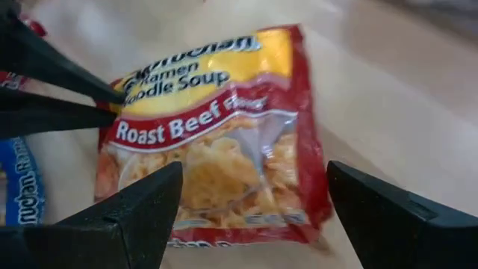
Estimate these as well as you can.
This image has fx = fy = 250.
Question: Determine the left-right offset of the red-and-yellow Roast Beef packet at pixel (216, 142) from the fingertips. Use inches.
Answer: left by 0.8 inches

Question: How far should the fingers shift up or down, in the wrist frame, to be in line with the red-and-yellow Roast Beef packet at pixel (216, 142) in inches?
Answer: up by 0.6 inches

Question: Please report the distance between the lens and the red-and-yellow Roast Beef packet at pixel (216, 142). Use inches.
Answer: approximately 4.3 inches

